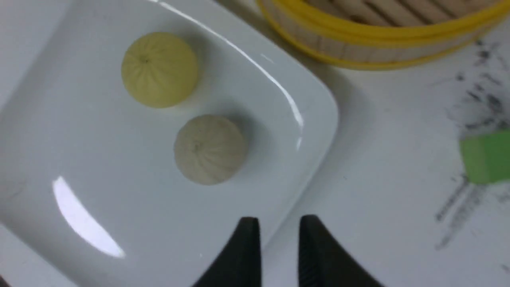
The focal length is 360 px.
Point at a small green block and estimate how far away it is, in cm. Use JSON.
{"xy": [486, 156], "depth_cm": 21.8}
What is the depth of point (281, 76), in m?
0.263
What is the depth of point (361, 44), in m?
0.208
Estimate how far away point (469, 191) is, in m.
0.248
